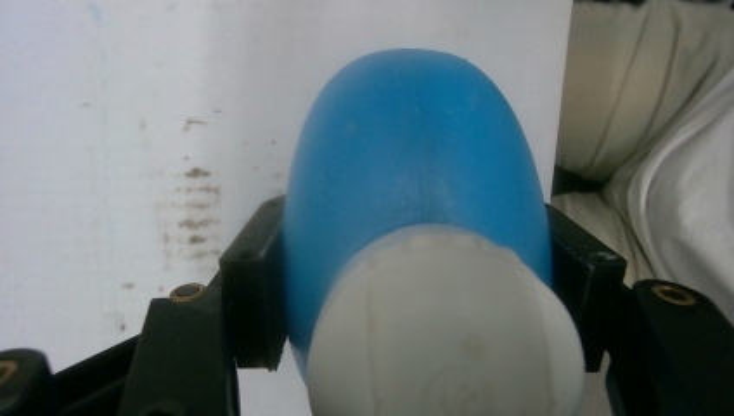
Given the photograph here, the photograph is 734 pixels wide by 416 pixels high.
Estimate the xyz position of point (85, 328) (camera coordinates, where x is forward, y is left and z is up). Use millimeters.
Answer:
(266, 202, -86)

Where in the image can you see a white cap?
(442, 323)

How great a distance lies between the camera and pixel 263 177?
25.0cm

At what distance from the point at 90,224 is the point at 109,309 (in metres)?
0.06

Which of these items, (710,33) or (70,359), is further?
(710,33)

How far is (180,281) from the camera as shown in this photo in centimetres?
26.1

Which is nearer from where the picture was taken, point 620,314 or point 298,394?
point 620,314

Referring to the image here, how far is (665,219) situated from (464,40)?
24.6 cm

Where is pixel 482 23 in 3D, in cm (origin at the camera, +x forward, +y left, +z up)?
(23.6, -7.2, 11.7)

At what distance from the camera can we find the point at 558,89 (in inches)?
9.47

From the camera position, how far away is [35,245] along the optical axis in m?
0.26

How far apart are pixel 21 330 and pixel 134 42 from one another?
0.22 meters

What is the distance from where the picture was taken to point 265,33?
9.37 inches

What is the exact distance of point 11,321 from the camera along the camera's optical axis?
0.27 m

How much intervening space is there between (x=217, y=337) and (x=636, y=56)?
16.14 inches

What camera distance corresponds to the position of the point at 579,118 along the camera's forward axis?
0.36 meters

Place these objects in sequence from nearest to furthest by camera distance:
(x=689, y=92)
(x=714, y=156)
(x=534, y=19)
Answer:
(x=534, y=19) → (x=714, y=156) → (x=689, y=92)

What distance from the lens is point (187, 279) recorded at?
26.0 cm
